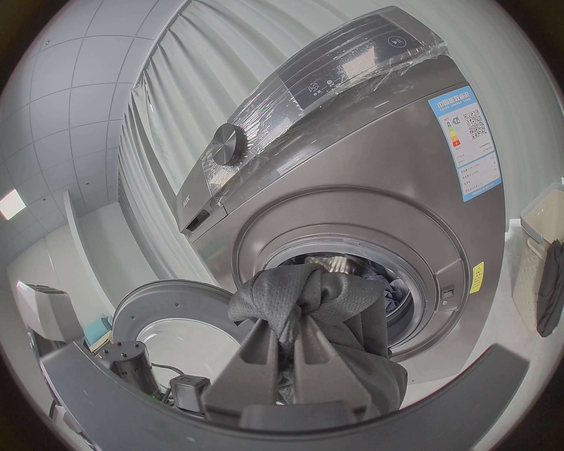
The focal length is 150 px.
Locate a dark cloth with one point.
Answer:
(552, 288)

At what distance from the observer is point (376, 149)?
12.8cm

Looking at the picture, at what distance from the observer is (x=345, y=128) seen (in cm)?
13.1

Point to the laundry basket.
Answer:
(543, 235)

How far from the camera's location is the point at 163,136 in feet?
3.382

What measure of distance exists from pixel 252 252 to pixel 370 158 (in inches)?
9.52

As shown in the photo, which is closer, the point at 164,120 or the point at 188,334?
the point at 188,334

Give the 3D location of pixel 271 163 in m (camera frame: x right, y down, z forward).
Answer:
(-0.014, -0.077, 0.182)

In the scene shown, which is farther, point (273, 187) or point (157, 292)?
point (157, 292)

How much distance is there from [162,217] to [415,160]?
6.405 ft

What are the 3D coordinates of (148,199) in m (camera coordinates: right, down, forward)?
(-1.588, -0.306, 1.425)

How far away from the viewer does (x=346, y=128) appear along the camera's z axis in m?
0.131

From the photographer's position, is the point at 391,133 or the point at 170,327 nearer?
the point at 391,133

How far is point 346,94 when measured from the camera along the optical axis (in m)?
0.112

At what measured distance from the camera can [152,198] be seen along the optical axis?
136.8cm

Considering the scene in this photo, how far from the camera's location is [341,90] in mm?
110

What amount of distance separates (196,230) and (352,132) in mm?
354

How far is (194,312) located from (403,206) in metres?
0.418

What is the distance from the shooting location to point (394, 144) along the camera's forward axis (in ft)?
0.386
